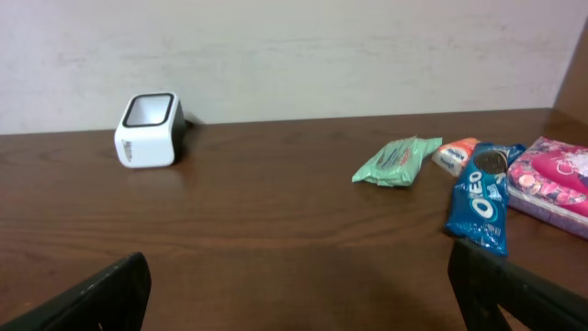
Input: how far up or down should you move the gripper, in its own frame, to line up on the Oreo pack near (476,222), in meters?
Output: down 0.113 meters
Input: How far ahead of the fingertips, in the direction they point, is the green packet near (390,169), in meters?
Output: 0.286 meters
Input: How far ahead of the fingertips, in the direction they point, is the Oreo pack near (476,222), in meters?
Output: 0.188 meters
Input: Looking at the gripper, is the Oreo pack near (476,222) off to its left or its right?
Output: right
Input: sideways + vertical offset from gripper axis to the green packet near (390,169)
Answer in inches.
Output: right 5.1 inches, then down 3.9 inches
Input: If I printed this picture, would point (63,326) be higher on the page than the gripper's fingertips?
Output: no
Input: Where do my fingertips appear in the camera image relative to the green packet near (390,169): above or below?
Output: below
